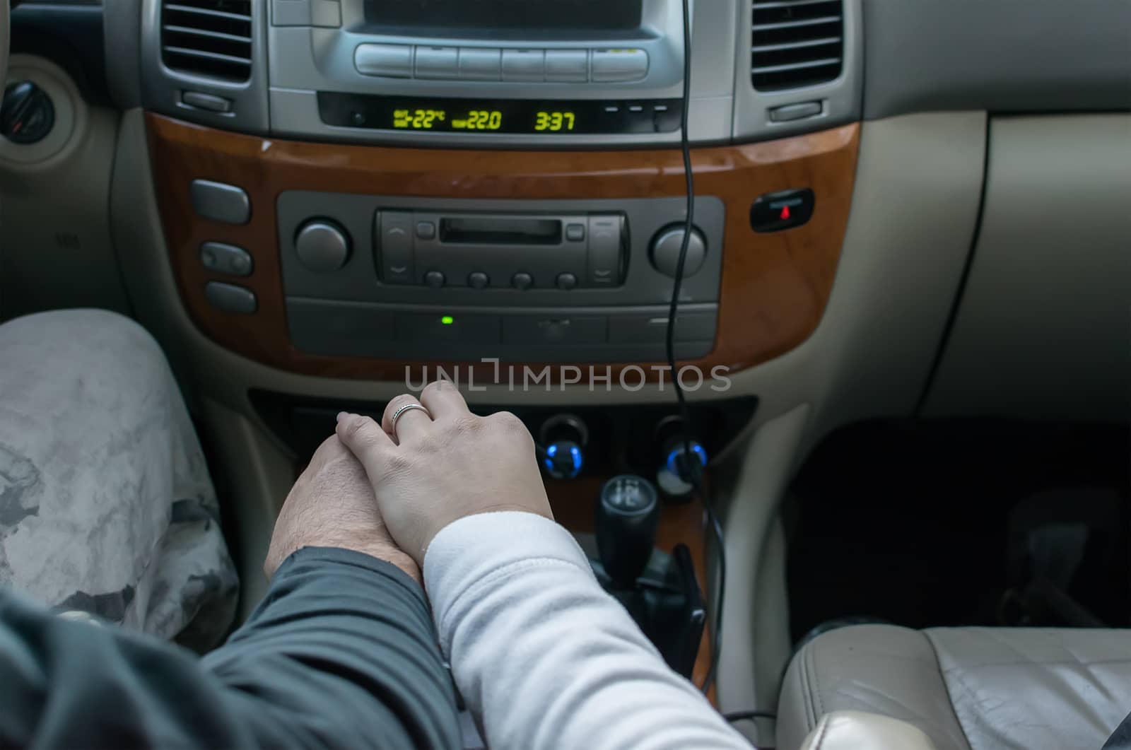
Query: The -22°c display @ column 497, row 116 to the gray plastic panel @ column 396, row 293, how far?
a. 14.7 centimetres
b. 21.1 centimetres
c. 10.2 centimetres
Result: a
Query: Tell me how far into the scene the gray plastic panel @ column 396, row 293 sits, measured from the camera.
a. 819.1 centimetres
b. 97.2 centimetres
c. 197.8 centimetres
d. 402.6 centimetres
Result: b
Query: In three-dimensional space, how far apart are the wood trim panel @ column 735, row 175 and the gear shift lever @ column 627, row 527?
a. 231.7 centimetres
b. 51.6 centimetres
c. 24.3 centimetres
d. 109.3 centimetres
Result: c
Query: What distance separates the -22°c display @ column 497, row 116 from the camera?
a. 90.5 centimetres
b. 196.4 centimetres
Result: a
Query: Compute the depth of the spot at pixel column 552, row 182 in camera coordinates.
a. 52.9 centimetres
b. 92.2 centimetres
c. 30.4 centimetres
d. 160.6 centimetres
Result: b
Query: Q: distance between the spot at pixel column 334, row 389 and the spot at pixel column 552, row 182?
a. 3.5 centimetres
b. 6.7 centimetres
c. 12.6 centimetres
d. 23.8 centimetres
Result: d
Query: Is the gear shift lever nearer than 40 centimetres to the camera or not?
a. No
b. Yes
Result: a
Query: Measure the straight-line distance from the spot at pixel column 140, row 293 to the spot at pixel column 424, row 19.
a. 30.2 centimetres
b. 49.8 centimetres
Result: a
